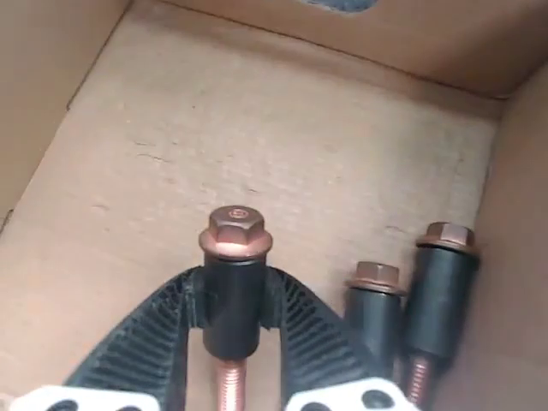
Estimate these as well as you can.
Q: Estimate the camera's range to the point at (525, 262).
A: It's about 11.3 centimeters away.
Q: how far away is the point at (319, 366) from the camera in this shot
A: Around 8.4 centimeters.
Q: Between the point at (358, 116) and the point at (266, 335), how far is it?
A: Estimated: 9.8 centimeters.
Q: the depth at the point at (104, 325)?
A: I'd say 15.6 centimeters.
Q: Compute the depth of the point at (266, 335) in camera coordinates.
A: Around 15.3 centimeters.
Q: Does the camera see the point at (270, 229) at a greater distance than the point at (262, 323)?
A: Yes.
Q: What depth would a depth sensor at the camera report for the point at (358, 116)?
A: Approximately 16.7 centimeters.
